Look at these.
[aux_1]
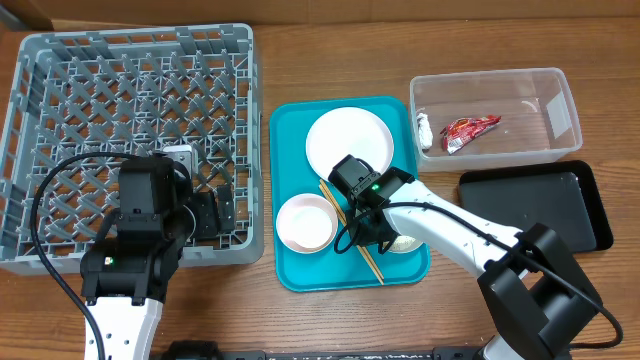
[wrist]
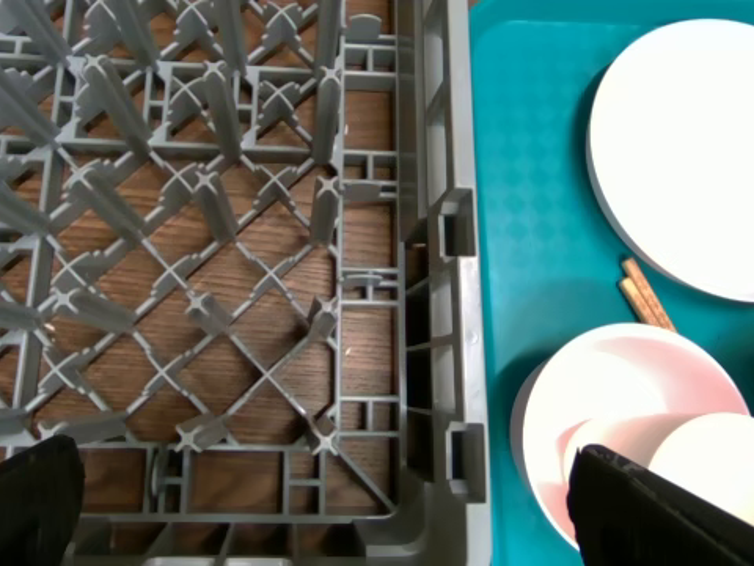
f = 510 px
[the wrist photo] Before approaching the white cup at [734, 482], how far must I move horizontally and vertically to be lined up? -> 167 millimetres to the right / 91 millimetres down.
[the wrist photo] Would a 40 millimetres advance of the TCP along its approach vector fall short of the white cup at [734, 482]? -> Yes.
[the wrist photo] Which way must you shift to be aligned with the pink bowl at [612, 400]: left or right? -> Right.
